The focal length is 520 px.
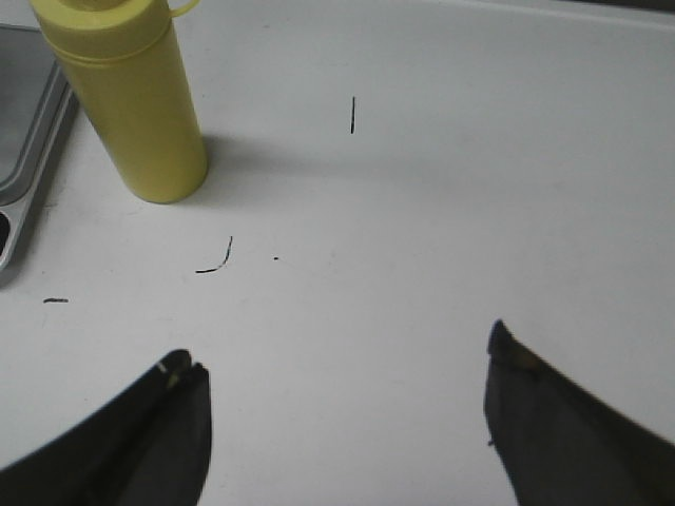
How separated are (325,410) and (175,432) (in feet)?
0.82

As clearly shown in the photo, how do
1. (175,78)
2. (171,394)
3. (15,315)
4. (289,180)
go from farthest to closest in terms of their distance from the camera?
(289,180), (15,315), (175,78), (171,394)

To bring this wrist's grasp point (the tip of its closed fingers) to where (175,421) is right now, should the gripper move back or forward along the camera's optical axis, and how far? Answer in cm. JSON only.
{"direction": "back", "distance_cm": 2.0}

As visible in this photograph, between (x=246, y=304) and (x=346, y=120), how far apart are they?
0.18m

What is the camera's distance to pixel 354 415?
33.4cm

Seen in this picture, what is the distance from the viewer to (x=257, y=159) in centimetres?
41.1

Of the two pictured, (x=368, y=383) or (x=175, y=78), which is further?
(x=368, y=383)

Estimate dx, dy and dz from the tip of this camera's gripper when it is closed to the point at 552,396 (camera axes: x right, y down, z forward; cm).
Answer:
(3.3, -0.6, -3.0)

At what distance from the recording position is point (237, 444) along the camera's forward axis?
0.32 metres

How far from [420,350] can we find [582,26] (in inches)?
14.42

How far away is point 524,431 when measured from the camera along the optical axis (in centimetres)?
9.5

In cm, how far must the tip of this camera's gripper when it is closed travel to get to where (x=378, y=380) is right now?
23.8

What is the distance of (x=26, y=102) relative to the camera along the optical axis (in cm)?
37.0

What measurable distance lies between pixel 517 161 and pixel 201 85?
0.27m

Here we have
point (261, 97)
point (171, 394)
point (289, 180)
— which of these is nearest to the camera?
point (171, 394)

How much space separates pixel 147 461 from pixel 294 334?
0.27 metres

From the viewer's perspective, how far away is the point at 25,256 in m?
0.36

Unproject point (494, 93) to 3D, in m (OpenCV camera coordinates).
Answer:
(0.141, -0.130, 0.461)

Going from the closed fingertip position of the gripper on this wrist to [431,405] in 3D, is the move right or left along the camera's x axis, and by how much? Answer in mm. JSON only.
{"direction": "right", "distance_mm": 61}

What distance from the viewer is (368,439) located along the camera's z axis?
1.079ft

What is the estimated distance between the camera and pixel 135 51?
25.8 cm

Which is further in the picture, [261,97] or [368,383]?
[261,97]

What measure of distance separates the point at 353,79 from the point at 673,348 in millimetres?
322

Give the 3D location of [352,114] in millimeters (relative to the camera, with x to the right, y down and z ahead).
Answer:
(16, -107, 439)

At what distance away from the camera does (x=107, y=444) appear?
0.08 meters

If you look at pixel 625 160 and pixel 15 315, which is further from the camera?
pixel 625 160

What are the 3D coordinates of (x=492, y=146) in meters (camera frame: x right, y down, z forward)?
(0.132, -0.079, 0.436)
